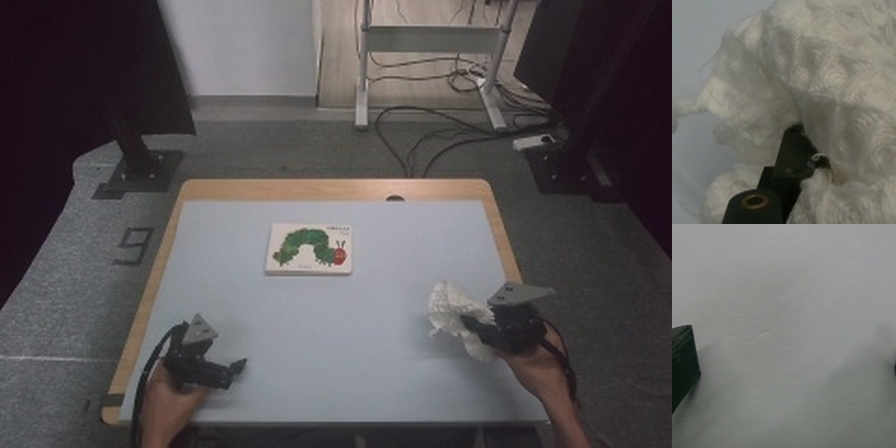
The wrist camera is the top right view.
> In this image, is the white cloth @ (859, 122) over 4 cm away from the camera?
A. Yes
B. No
A
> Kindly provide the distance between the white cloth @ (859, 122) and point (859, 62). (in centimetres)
1.7 cm
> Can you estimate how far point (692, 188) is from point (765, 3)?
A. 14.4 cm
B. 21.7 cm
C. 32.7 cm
A
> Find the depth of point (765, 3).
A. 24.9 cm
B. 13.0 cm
A
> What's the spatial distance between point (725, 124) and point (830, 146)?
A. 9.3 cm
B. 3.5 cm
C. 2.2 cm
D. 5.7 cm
D
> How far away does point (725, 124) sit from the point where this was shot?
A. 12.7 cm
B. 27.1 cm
A
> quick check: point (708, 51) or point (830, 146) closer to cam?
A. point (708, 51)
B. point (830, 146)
B
